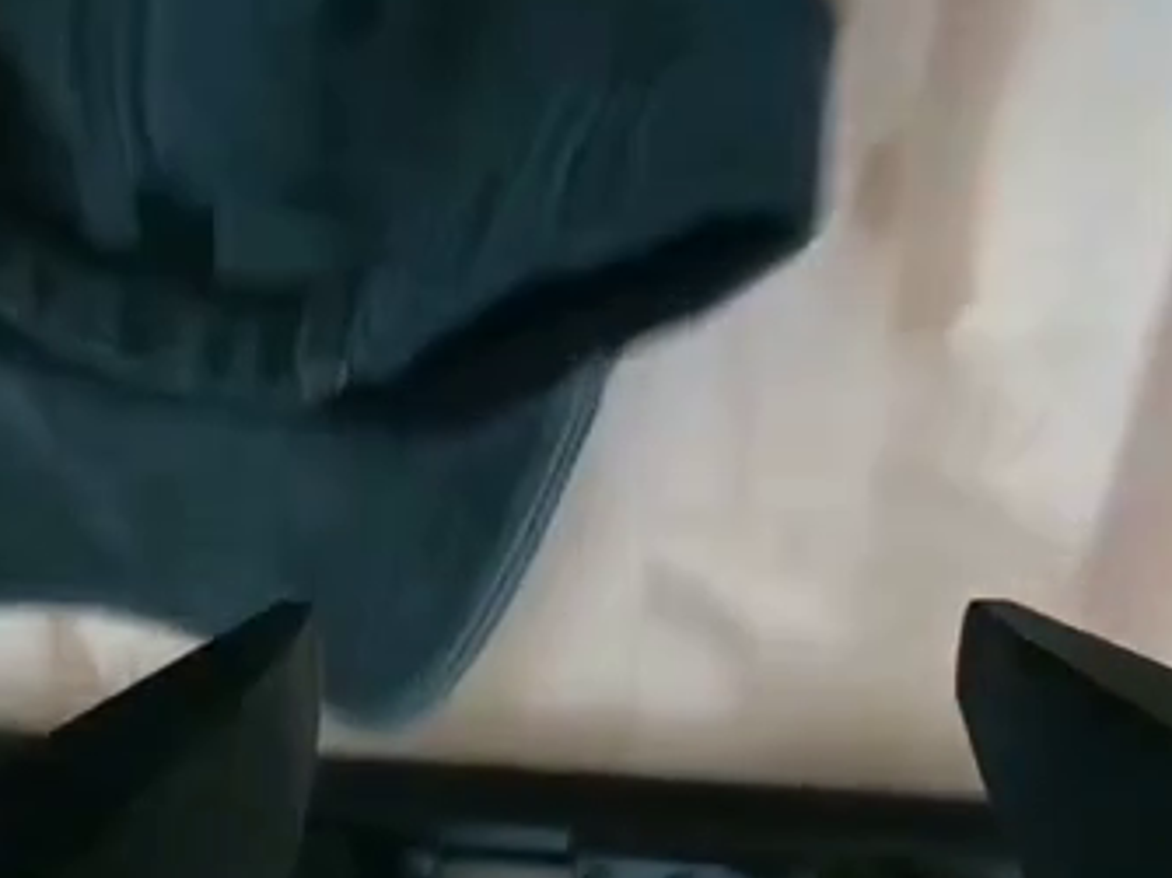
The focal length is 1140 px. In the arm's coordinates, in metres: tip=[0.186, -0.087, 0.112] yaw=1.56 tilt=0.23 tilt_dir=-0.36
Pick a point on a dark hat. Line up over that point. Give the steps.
Dark hat: at (176, 152)
Going straight down, the gripper lands at: (637, 212)
Error right in the image ≈ -0.087 m
Error up in the image ≈ 0.008 m
Image right, in the arm's axes = (cos(yaw), sin(yaw)) = (cos(1.56), sin(1.56)) = (0.011, 1.000)
Image up, in the arm's axes = (-sin(yaw), cos(yaw)) = (-1.000, 0.011)
Move = error right * image right + error up * image up = -0.087 * (0.011, 1.000) + 0.008 * (-1.000, 0.011) = (-0.009, -0.087) m
New position = tip + move = (0.186, -0.087) + (-0.009, -0.087) = (0.177, -0.174) m
Distance to move = sqrt((-0.009)^2 + (-0.087)^2) = 0.087 m
Already lined up (within 0.02 m)? 0.087 >= 0.02, so no
